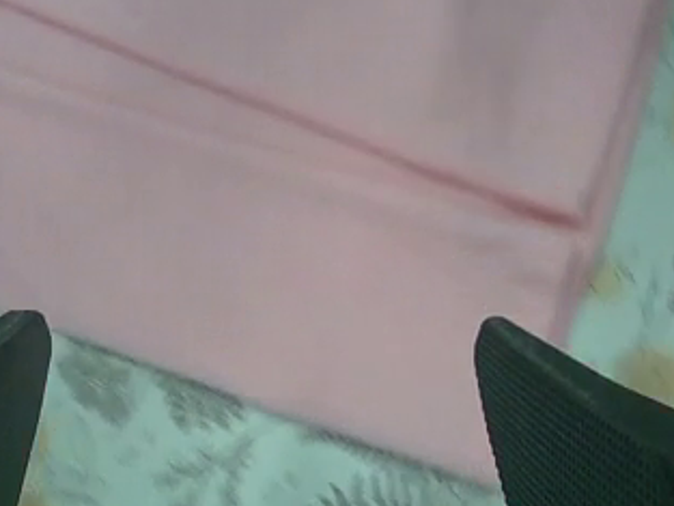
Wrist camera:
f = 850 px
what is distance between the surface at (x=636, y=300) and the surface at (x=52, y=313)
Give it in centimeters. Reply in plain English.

Roughly 23.1 cm.

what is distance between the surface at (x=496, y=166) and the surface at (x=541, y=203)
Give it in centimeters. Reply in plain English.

Roughly 2.3 cm.

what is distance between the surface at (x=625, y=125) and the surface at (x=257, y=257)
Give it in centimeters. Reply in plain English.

Roughly 15.3 cm.

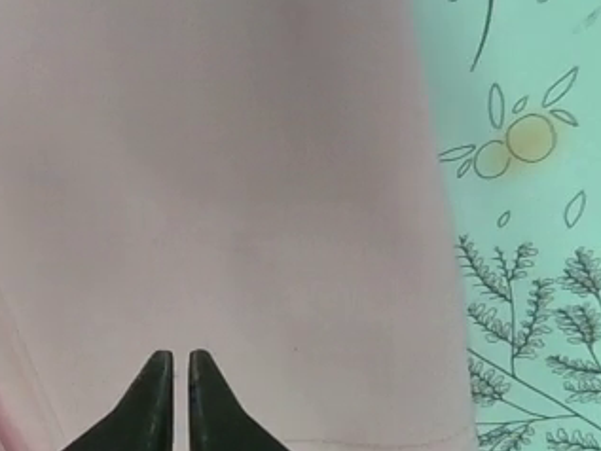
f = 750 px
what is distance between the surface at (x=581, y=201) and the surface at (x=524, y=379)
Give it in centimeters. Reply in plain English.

Roughly 5.7 cm.

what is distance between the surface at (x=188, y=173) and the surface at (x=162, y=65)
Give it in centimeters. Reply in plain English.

Roughly 2.8 cm.

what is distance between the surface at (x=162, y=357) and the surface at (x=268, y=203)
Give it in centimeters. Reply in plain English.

Roughly 6.3 cm.

